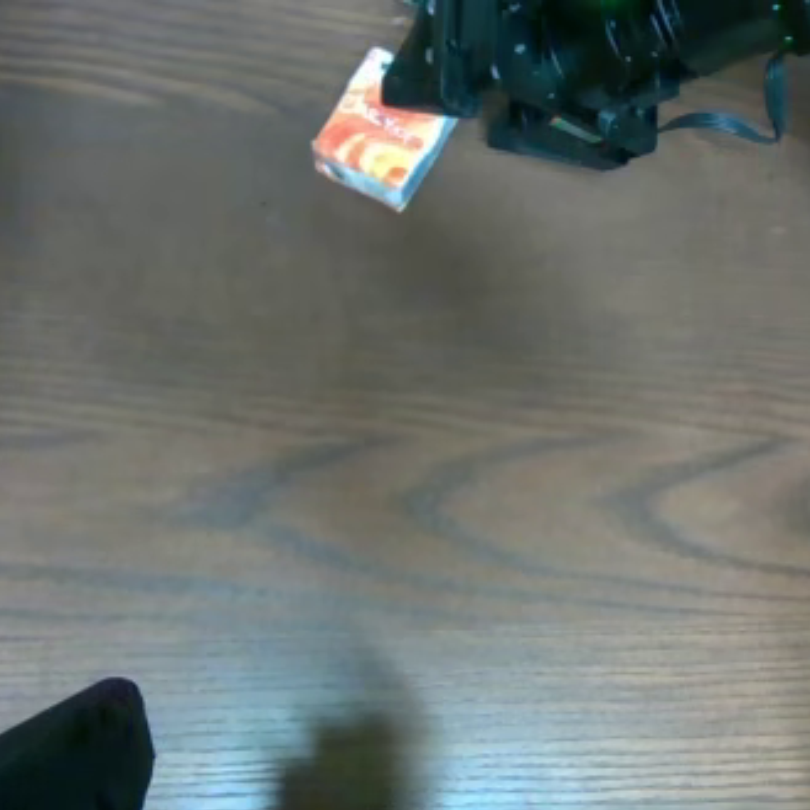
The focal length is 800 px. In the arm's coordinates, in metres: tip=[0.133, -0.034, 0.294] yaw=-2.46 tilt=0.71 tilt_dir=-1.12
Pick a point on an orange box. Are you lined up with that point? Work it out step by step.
Orange box: pixel (377, 144)
Spot straight below the gripper: (401, 658)
Error right in the image: about -0.025 m
Error up in the image: about 0.257 m
Image right, in the arm's axes = (cos(yaw), sin(yaw)) = (cos(-2.46), sin(-2.46)) = (-0.777, -0.630)
Image up, in the arm's axes = (-sin(yaw), cos(yaw)) = (0.630, -0.777)
Move = error right * image right + error up * image up = -0.025 * (-0.777, -0.630) + 0.257 * (0.630, -0.777) = (0.181, -0.184) m
Goal = tip + move = (0.133, -0.034) + (0.181, -0.184) = (0.314, -0.218) m
Distance to move = sqrt(0.181^2 + (-0.184)^2) = 0.258 m
Lined up (within 0.02 m)? 0.258 >= 0.02, so no
